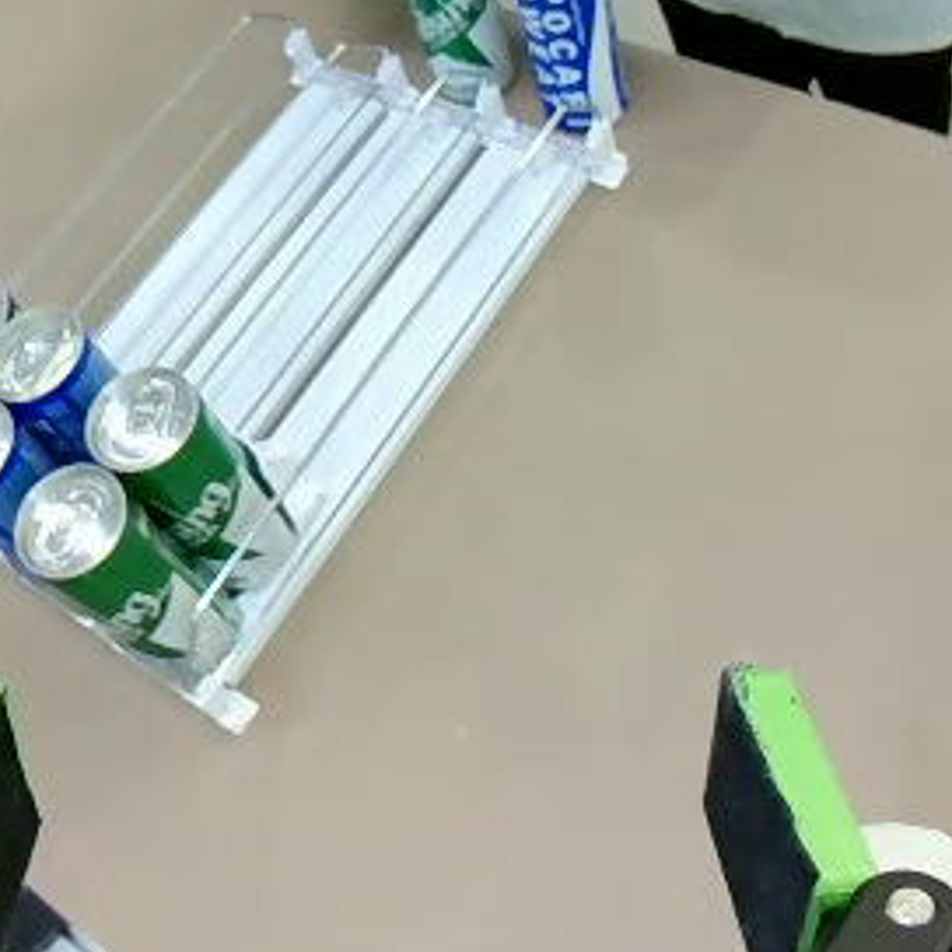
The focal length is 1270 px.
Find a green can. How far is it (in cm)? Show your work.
Location: (152, 428)
Edges: (156, 512), (234, 437)
Apparent span = sqrt((234 - 156)^2 + (512 - 437)^2) = 108 px
Real span: about 4.8 cm
Distance from the camera = focal length * real span / apparent span = 1270 * 4.8 / 108 = 56.4 cm
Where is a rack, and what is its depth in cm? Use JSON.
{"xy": [313, 236], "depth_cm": 74.2}
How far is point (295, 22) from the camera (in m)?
0.871
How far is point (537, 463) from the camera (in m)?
0.626
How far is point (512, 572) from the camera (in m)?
0.595
